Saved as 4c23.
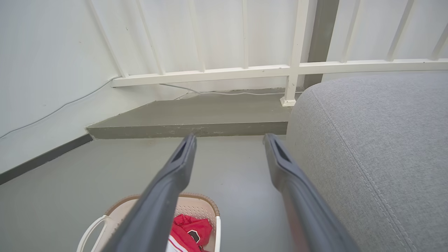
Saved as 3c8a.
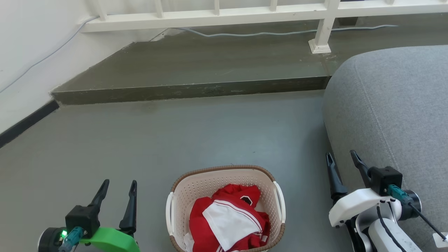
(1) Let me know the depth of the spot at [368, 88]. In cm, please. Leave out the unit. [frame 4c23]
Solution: 35.2
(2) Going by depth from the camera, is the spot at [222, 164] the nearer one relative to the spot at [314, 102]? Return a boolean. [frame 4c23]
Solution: False
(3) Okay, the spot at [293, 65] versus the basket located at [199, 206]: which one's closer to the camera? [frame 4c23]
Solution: basket located at [199, 206]
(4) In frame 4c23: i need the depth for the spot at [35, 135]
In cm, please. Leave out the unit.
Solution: 74.8
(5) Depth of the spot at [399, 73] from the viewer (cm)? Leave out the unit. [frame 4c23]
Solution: 70.6
